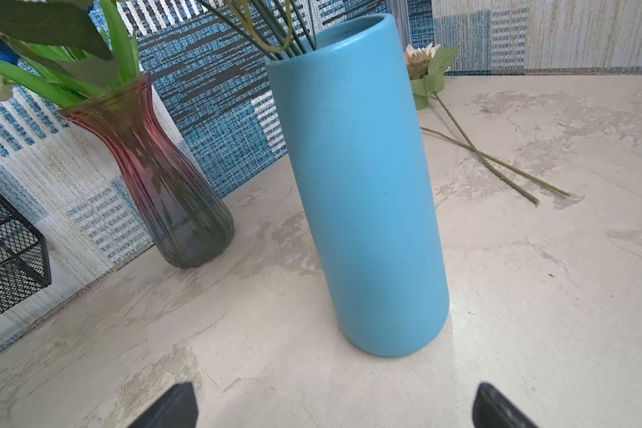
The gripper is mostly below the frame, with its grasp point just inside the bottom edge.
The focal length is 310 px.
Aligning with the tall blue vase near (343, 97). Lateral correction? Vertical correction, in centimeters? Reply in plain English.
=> Just 0.8 cm right and 7.1 cm up.
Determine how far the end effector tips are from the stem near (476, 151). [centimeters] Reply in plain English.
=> 41.8 cm.
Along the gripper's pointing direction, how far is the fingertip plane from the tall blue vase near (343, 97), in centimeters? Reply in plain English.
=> 9.4 cm or so.
